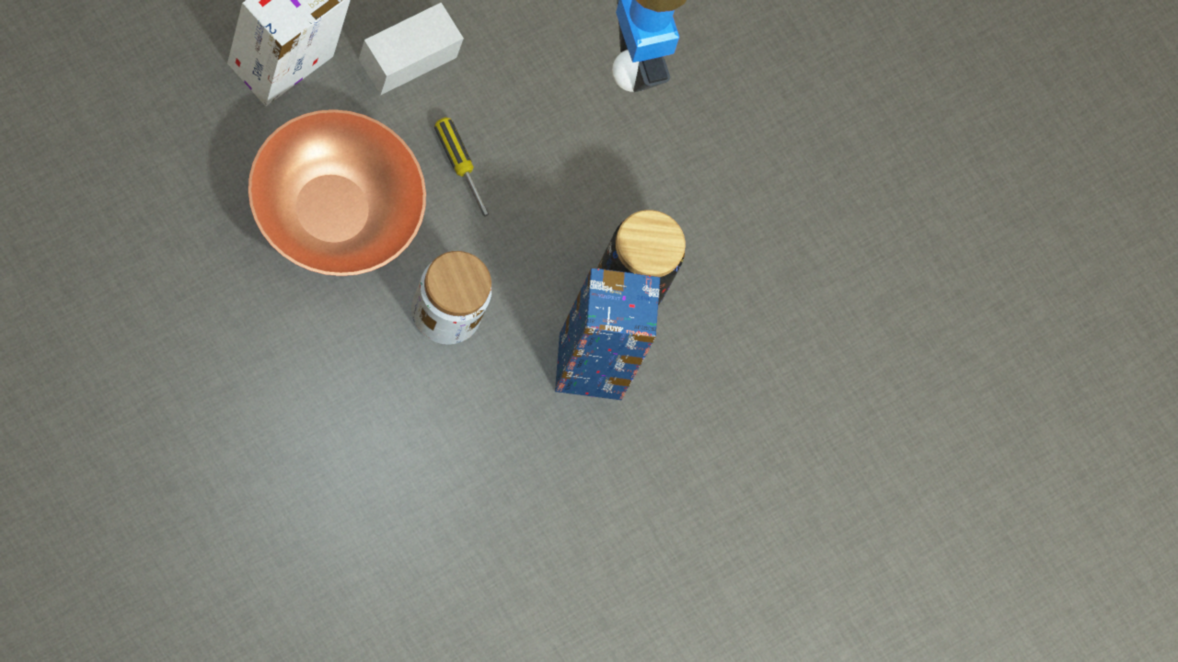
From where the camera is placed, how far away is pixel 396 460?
467.8 centimetres

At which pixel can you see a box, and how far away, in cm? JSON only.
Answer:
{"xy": [283, 42], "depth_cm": 464.4}

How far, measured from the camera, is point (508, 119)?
4.834 meters

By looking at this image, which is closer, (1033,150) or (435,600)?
(435,600)

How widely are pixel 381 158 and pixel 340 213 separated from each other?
0.244 feet

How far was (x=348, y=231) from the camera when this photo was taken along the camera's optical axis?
4753 mm

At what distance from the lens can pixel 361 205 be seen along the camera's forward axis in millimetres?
4765

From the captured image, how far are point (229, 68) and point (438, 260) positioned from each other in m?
0.338

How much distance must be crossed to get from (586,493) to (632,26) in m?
0.574

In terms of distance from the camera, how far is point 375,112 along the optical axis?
4.810 metres

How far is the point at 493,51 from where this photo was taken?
4.859 metres

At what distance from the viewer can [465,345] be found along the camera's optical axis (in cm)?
473.5

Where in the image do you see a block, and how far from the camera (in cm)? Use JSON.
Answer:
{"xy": [410, 49], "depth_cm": 478.6}

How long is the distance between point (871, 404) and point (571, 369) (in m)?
0.346

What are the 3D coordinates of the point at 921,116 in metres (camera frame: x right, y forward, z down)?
(0.365, 4.921, -0.236)

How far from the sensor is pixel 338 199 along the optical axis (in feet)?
15.628

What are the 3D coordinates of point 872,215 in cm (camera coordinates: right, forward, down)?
(30.9, 487.0, -12.6)
